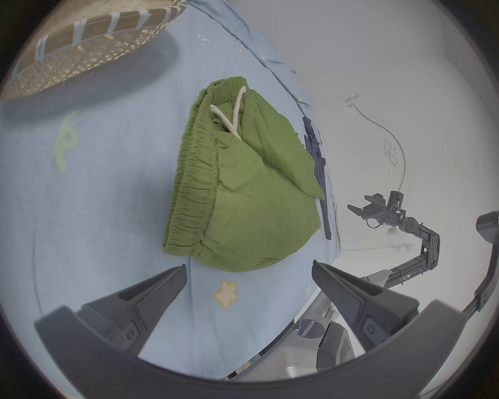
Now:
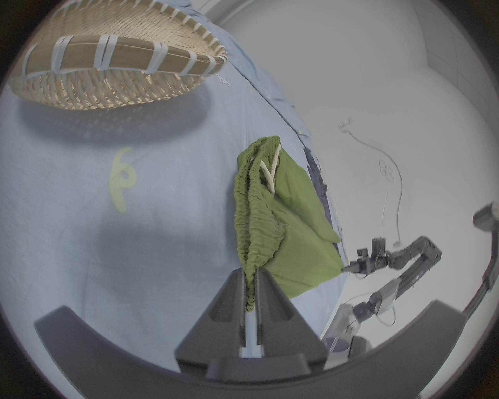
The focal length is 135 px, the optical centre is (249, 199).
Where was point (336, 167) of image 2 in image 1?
[337, 141]
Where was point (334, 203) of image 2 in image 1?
[331, 178]
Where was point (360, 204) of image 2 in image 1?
[358, 182]
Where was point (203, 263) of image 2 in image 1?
[134, 223]
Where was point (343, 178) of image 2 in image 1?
[344, 154]
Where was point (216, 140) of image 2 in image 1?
[174, 94]
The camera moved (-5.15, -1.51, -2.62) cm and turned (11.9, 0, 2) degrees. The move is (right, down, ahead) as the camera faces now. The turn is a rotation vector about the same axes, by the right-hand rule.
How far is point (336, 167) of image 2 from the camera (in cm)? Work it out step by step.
Same point in image 1: (337, 141)
Lens distortion: too large to triangulate
Depth by eye ≈ 109.9 cm
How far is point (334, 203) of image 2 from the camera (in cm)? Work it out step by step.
Same point in image 1: (331, 178)
Lens distortion: too large to triangulate
Depth by eye ≈ 102.9 cm
